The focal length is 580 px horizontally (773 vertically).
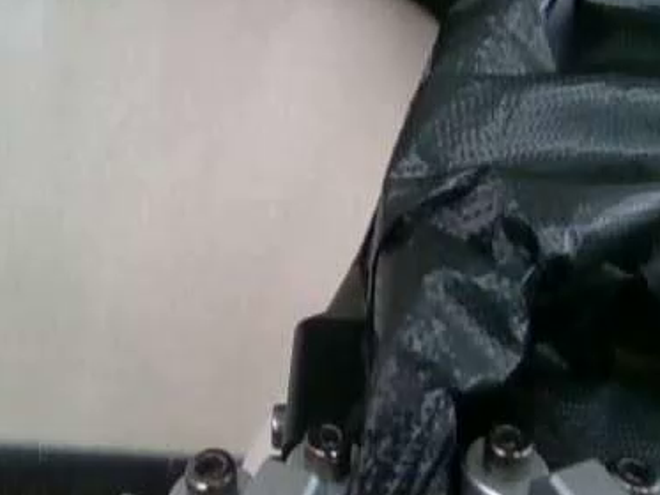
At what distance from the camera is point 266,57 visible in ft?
1.063

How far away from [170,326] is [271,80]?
0.525ft

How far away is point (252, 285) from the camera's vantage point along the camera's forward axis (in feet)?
1.349

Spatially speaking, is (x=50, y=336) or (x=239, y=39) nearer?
(x=239, y=39)

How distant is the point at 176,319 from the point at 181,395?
0.226 feet

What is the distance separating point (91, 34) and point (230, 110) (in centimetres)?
7.8

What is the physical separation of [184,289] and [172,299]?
0.011 m

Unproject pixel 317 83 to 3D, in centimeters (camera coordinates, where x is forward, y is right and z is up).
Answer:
(34.1, -0.7, 7.1)

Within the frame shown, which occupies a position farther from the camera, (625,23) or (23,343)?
(23,343)

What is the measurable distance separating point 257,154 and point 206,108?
40mm

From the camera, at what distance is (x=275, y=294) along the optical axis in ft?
1.382

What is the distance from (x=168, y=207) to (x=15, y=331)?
125 millimetres

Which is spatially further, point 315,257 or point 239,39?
point 315,257

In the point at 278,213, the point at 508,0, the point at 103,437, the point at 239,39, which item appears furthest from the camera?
the point at 103,437

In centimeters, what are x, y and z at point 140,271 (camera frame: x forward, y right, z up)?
(37.8, -12.5, -1.2)

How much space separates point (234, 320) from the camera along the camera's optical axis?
1.395ft

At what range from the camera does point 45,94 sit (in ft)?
0.991

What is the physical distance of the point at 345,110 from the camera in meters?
0.355

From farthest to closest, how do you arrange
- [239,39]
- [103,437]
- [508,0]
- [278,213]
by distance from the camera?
[103,437] > [278,213] > [239,39] > [508,0]

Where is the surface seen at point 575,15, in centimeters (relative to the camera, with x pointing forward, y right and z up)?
(13.2, 5.6, 3.9)

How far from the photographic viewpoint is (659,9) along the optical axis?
132mm

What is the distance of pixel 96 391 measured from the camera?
0.426 metres

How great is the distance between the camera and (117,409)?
44.4cm
